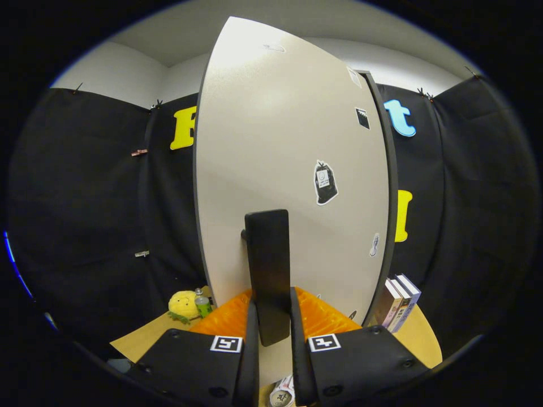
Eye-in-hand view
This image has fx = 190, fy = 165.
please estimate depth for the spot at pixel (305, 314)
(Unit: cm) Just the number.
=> 10.1
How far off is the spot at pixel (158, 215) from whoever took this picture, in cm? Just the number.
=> 65.7
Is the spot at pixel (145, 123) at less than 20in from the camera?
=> no
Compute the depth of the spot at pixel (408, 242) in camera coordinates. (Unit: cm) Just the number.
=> 47.9
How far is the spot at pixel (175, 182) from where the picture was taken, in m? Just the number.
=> 0.642
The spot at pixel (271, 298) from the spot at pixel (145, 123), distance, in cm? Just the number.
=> 94.8
